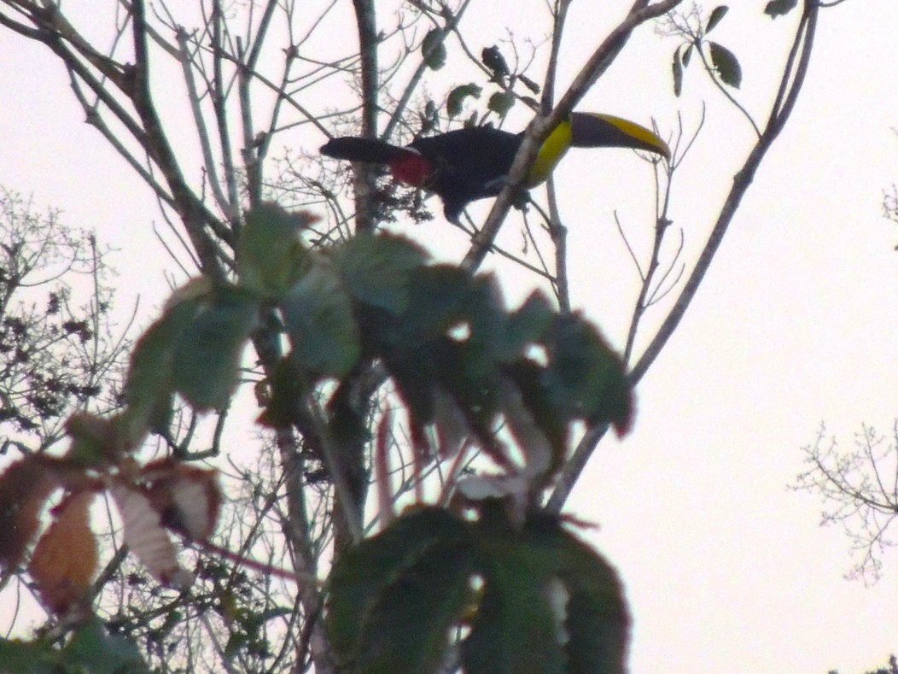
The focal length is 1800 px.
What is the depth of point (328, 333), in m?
1.706
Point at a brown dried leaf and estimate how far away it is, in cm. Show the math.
Location: (66, 555)
Edge pixels: (55, 612), (78, 493)
Span in pixels = √((78 − 55)² + (612 − 493)²) = 121 px
Physical span ≈ 11.7 cm
Depth = focal length × physical span ÷ span in pixels = 1800 × 11.7 ÷ 121 = 174.0 cm
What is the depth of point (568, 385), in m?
1.779
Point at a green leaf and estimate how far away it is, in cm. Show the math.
Location: (154, 375)
Edge pixels: (127, 450), (184, 299)
Span in pixels = √((184 − 127)² + (450 − 299)²) = 161 px
Physical span ≈ 15.4 cm
Depth = focal length × physical span ÷ span in pixels = 1800 × 15.4 ÷ 161 = 172.2 cm
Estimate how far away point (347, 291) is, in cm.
174.5
